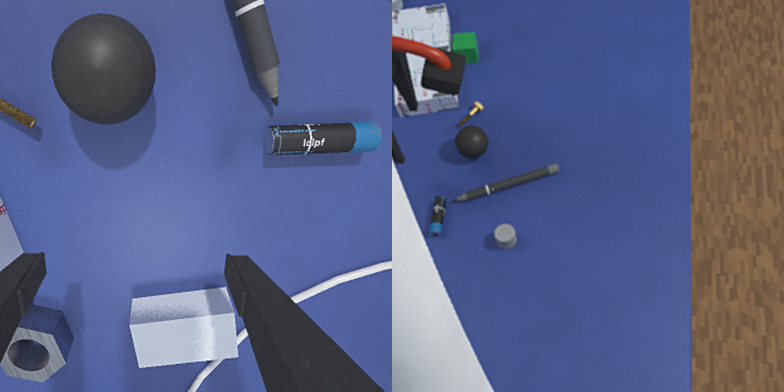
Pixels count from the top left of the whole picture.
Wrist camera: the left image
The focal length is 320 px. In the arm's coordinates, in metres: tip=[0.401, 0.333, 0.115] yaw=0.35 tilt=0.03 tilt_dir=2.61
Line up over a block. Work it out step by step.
Block: pixel (183, 328)
Going straight down, the gripper lands at: (141, 211)
Error right in the picture: about 0.024 m
Error up in the picture: about -0.060 m
Picture right, in the arm's axes = (cos(yaw), sin(yaw)) = (cos(0.35), sin(0.35)) = (0.939, 0.343)
Picture up, in the arm's axes = (-sin(yaw), cos(yaw)) = (-0.343, 0.939)
Move = error right * picture right + error up * picture up = 0.024 * (0.939, 0.343) + (-0.060) * (-0.343, 0.939) = (0.043, -0.048) m
Target = tip + move = (0.401, 0.333) + (0.043, -0.048) = (0.444, 0.285) m
Length of the move = sqrt(0.043^2 + (-0.048)^2) = 0.064 m
Already lined up (within 0.02 m)? 0.064 >= 0.02, so no
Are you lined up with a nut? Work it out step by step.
Nut: pixel (33, 354)
Going straight down, the gripper lands at: (141, 211)
Error right in the picture: about -0.069 m
Error up in the picture: about -0.096 m
Picture right, in the arm's axes = (cos(yaw), sin(yaw)) = (cos(0.35), sin(0.35)) = (0.939, 0.343)
Picture up, in the arm's axes = (-sin(yaw), cos(yaw)) = (-0.343, 0.939)
Move = error right * picture right + error up * picture up = -0.069 * (0.939, 0.343) + (-0.096) * (-0.343, 0.939) = (-0.032, -0.114) m
Target = tip + move = (0.401, 0.333) + (-0.032, -0.114) = (0.369, 0.219) m
Length of the move = sqrt((-0.032)^2 + (-0.114)^2) = 0.118 m
Lined up (within 0.02 m)? 0.118 >= 0.02, so no
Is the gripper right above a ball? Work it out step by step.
Ball: pixel (104, 68)
Going straight down, the gripper lands at: (141, 211)
Error right in the picture: about -0.012 m
Error up in the picture: about 0.072 m
Picture right, in the arm's axes = (cos(yaw), sin(yaw)) = (cos(0.35), sin(0.35)) = (0.939, 0.343)
Picture up, in the arm's axes = (-sin(yaw), cos(yaw)) = (-0.343, 0.939)
Move = error right * picture right + error up * picture up = -0.012 * (0.939, 0.343) + 0.072 * (-0.343, 0.939) = (-0.036, 0.063) m
Target = tip + move = (0.401, 0.333) + (-0.036, 0.063) = (0.365, 0.396) m
Length of the move = sqrt((-0.036)^2 + 0.063^2) = 0.073 m
Lined up (within 0.02 m)? 0.073 >= 0.02, so no
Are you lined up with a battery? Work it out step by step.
Battery: pixel (323, 138)
Going straight down, the gripper lands at: (141, 211)
Error right in the picture: about 0.085 m
Error up in the picture: about 0.044 m
Picture right, in the arm's axes = (cos(yaw), sin(yaw)) = (cos(0.35), sin(0.35)) = (0.939, 0.343)
Picture up, in the arm's axes = (-sin(yaw), cos(yaw)) = (-0.343, 0.939)
Move = error right * picture right + error up * picture up = 0.085 * (0.939, 0.343) + 0.044 * (-0.343, 0.939) = (0.065, 0.070) m
Target = tip + move = (0.401, 0.333) + (0.065, 0.070) = (0.466, 0.403) m
Length of the move = sqrt(0.065^2 + 0.070^2) = 0.096 m
Lined up (within 0.02 m)? 0.096 >= 0.02, so no
